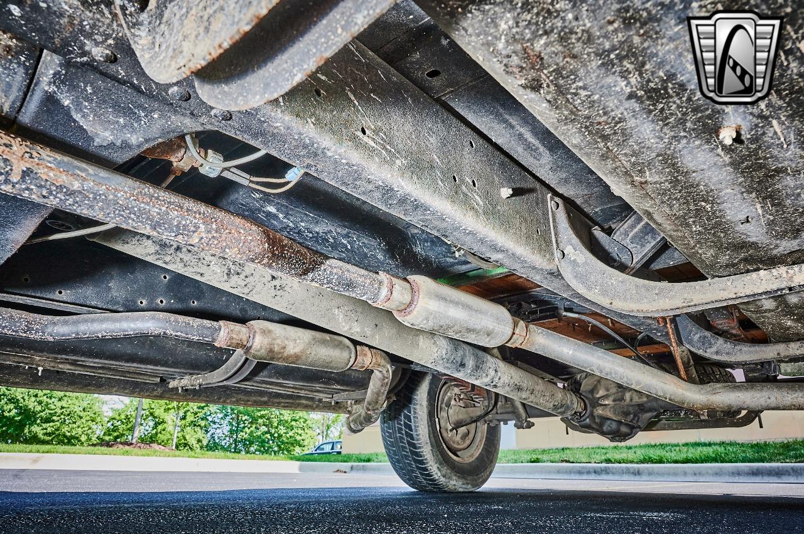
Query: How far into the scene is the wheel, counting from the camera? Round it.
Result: 2.8 metres
